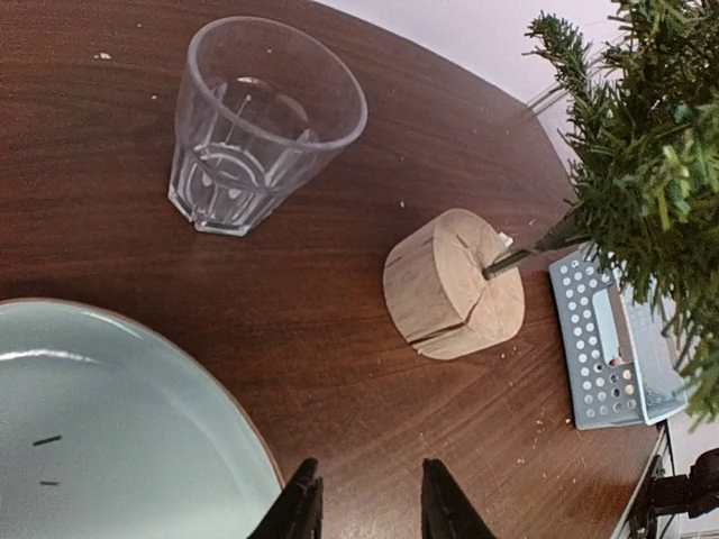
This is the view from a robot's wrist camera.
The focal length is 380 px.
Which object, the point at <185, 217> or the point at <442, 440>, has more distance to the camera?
The point at <442, 440> is the more distant one.
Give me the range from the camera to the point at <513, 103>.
Depth: 61.9 cm.
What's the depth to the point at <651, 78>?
It's 12.0 cm away.
